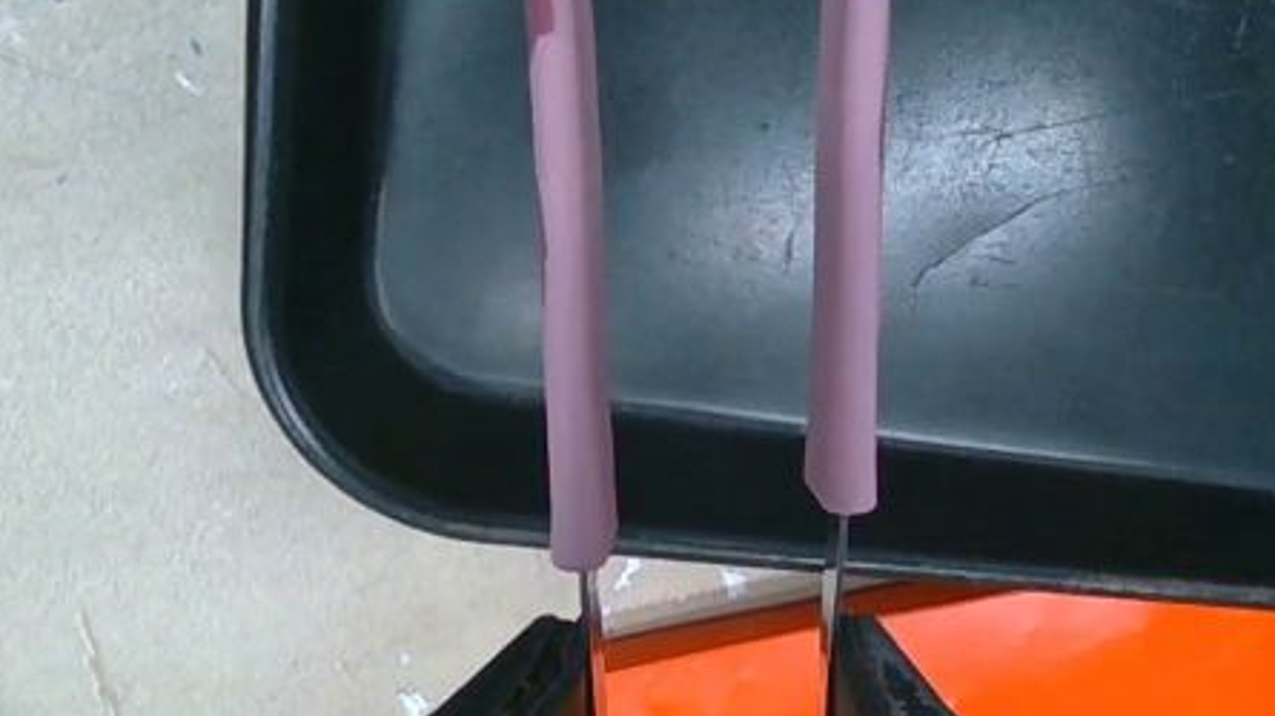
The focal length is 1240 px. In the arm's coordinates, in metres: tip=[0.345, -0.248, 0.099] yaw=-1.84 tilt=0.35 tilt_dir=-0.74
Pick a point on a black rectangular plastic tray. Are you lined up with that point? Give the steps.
Black rectangular plastic tray: pixel (1264, 161)
Going straight down, the gripper lands at: (656, 347)
Gap right in the picture ≈ 0.109 m
Gap up in the picture ≈ 0.030 m
Picture right, in the arm's axes = (cos(yaw), sin(yaw)) = (cos(-1.84), sin(-1.84)) = (-0.266, -0.964)
Picture up, in the arm's axes = (-sin(yaw), cos(yaw)) = (0.964, -0.266)
Move = gap right × picture right + gap up × picture up = 0.109 × (-0.266, -0.964) + 0.030 × (0.964, -0.266) = (0.000, -0.113) m
New position = tip + move = (0.345, -0.248) + (0.000, -0.113) = (0.345, -0.361) m
Length of the move = √(0.000² + (-0.113)²) = 0.113 m
Lined up (within 0.02 m)? 0.113 ≥ 0.02, so no
